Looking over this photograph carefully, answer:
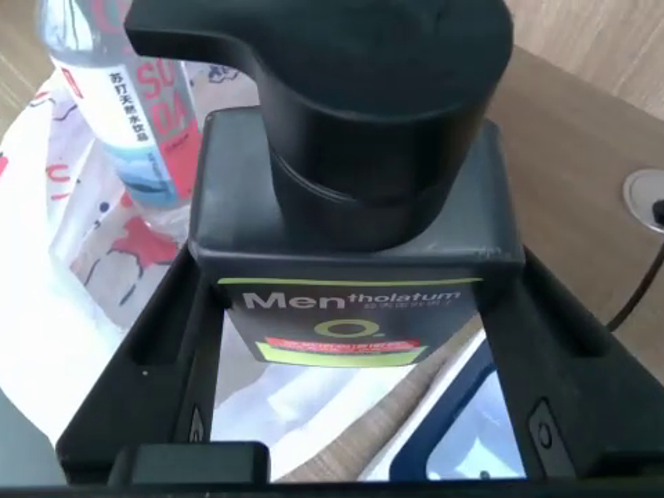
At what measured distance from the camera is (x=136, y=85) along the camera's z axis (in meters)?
0.178

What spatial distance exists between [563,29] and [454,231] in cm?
35.3

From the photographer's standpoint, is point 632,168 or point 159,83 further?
point 632,168

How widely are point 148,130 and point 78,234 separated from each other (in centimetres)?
11.6

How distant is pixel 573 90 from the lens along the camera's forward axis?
34.7cm

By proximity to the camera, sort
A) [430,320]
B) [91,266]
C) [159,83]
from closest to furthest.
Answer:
[430,320] → [159,83] → [91,266]

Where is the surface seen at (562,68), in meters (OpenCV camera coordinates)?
(0.182, -0.143, 0.364)

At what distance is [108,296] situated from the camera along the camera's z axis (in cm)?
27.1

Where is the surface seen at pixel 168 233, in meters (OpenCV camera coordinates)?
(-0.104, -0.010, 0.278)

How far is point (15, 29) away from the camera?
38.6cm

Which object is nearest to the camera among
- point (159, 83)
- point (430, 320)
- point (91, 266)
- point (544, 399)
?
point (544, 399)

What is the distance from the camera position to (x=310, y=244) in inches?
3.27

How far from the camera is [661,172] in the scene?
0.305 m

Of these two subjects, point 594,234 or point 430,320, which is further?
point 594,234

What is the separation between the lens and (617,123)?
12.92 inches

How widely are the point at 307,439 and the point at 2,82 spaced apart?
383mm

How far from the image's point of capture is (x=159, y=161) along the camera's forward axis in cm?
21.5

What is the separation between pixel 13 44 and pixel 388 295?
44.7 centimetres

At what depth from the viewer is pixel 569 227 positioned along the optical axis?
0.284m

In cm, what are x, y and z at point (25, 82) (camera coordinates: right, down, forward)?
(-25.4, -13.8, 35.2)

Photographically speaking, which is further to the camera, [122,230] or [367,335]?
[122,230]

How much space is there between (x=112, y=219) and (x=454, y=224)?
0.861 feet

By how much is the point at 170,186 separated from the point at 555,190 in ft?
0.786
